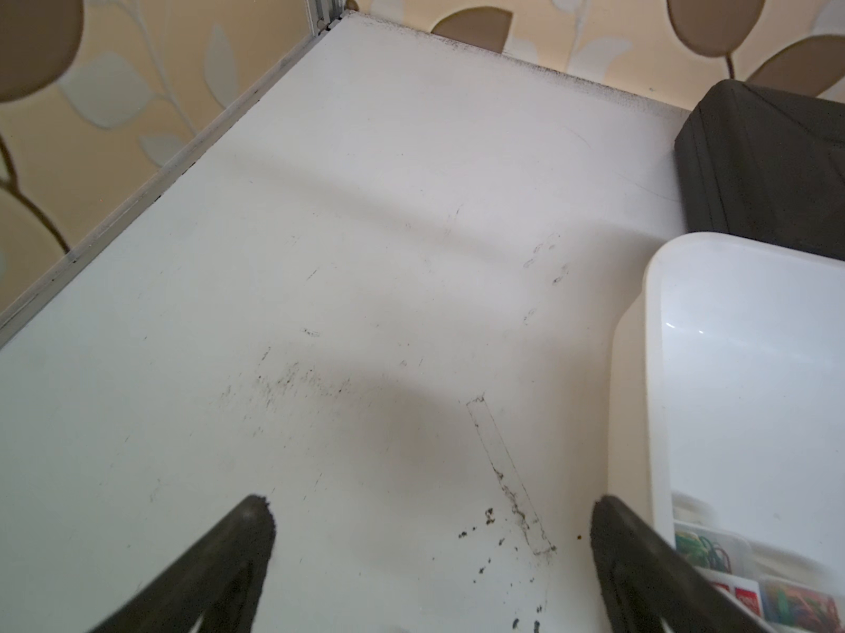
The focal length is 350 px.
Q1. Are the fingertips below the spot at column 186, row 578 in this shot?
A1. No.

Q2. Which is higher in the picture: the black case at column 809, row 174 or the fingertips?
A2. In the picture, the black case at column 809, row 174 appears higher than the fingertips.

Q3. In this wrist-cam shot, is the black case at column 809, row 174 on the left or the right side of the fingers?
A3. Right, as far as I can tell.

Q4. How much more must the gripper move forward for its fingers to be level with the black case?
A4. Something like 7.9 in.

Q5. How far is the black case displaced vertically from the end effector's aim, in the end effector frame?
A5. Jog 2.3 in up.

